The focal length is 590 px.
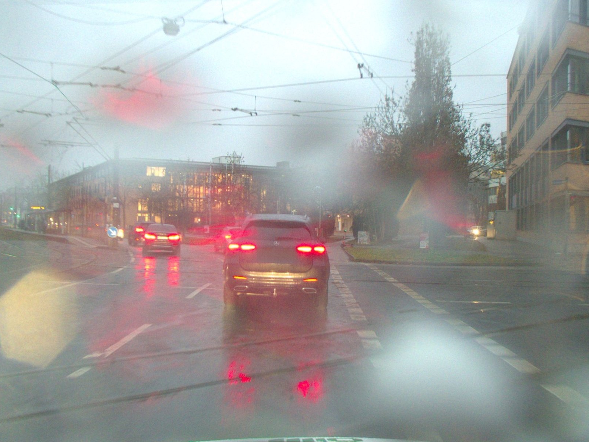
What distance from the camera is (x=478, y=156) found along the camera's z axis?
1242 inches

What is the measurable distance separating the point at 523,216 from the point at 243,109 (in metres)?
39.4

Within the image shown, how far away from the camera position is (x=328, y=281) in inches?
377

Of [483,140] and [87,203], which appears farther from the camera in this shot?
[87,203]

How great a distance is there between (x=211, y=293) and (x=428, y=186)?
84.4 feet

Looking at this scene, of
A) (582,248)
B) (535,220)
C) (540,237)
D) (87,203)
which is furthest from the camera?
(535,220)

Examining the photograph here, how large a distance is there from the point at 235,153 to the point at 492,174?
30206mm

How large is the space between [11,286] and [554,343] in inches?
455

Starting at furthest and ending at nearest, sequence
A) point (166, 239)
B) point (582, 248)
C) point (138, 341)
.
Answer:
point (582, 248) > point (166, 239) > point (138, 341)

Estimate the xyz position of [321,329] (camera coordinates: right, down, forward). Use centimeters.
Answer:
(42, 164, 944)

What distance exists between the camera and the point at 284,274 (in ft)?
31.3

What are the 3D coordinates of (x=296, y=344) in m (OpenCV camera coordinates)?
(0.03, 1.87, 9.44)

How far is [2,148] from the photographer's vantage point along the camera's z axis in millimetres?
35178

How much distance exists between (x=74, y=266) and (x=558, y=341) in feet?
101

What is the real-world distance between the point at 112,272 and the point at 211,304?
26.7 m

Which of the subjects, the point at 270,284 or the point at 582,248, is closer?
the point at 270,284

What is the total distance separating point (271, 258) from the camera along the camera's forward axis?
9593 millimetres

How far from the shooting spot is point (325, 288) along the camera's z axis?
957 centimetres

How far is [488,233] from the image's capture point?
199ft

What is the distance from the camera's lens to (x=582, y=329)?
8580 mm

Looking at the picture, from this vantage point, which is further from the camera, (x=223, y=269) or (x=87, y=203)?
(x=87, y=203)

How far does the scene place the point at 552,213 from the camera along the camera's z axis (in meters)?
36.3

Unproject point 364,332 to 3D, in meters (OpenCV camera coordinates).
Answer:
(1.00, 1.52, 8.52)
